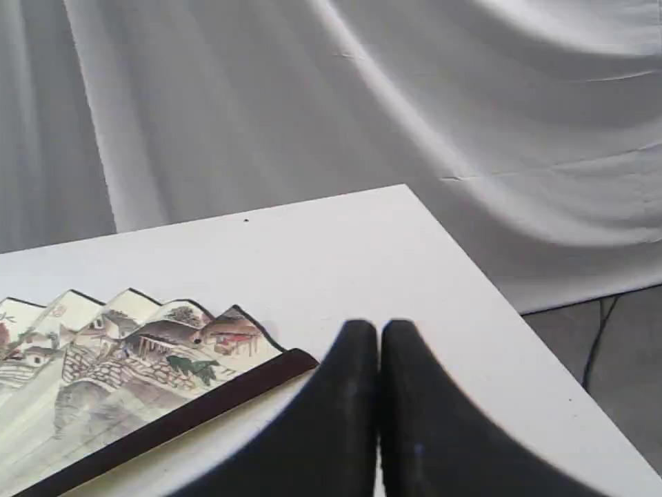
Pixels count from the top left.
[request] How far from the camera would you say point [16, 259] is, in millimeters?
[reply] 647 mm, roughly.
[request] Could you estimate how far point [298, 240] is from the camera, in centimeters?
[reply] Roughly 61.4 cm from the viewpoint.
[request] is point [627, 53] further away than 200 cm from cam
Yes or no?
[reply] No
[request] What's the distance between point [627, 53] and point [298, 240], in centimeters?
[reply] Just about 108.5 cm.
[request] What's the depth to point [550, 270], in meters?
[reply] The depth is 1.615 m.
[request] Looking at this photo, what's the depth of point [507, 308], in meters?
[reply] Around 0.479 m.
